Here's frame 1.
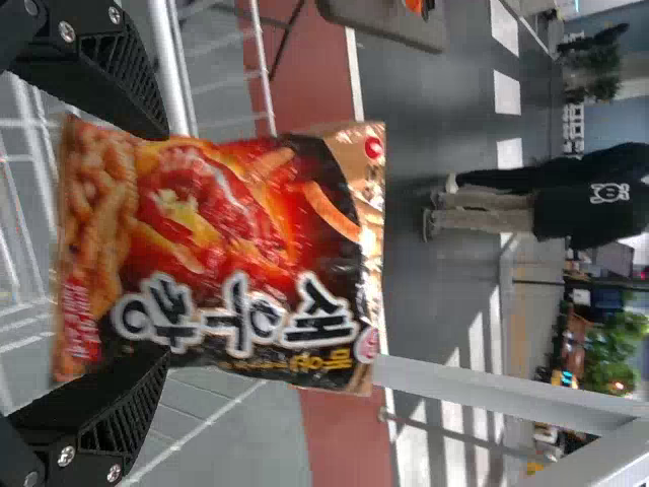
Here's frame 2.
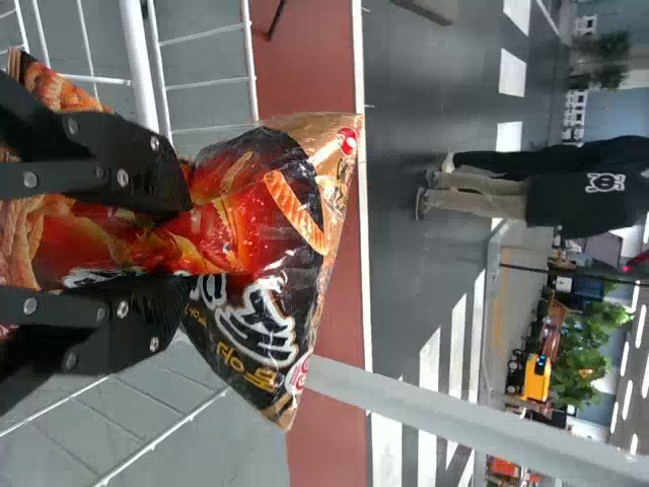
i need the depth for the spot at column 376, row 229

2.696 m.

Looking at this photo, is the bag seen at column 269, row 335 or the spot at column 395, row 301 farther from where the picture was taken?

The spot at column 395, row 301.

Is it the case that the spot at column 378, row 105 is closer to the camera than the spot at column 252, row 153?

No.

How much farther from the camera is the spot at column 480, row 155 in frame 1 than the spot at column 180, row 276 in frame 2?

4.045 m.

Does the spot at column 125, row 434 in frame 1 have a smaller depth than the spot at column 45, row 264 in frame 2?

Yes.

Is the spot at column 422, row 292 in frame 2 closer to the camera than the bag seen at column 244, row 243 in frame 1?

No.

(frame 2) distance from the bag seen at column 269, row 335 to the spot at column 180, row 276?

0.045 m.

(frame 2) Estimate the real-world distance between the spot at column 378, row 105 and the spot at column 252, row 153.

2.519 m.

